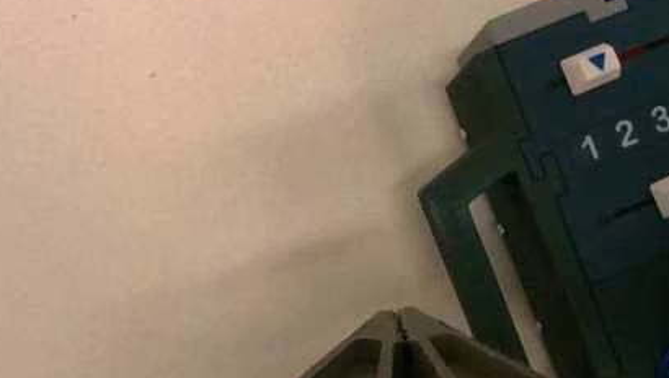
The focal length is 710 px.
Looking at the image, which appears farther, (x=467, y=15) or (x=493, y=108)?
(x=467, y=15)

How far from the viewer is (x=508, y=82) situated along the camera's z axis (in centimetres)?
27.3

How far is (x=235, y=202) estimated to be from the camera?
36.1 centimetres

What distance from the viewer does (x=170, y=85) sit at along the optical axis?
364 millimetres

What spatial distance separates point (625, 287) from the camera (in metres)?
0.271

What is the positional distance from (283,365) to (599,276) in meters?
0.166

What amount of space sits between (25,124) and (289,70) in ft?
0.452

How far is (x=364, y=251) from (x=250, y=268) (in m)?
0.059

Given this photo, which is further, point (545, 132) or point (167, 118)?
point (167, 118)

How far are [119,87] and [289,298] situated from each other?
138 millimetres

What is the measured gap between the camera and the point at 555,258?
0.272 meters

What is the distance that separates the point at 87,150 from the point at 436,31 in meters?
0.188

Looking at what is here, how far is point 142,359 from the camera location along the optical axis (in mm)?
360

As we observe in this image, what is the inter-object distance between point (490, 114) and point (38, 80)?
231mm

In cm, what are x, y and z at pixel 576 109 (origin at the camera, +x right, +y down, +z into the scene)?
(9.4, -3.1, 27.2)

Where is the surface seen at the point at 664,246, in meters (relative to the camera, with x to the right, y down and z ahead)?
(0.129, 0.023, 0.271)

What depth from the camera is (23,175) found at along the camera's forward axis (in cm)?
36.4

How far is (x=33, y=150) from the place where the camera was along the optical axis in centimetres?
36.4

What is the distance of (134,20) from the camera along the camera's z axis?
1.198ft

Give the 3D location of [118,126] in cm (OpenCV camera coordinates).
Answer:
(-11.0, -3.2, 36.4)

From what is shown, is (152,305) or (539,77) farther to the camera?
(152,305)
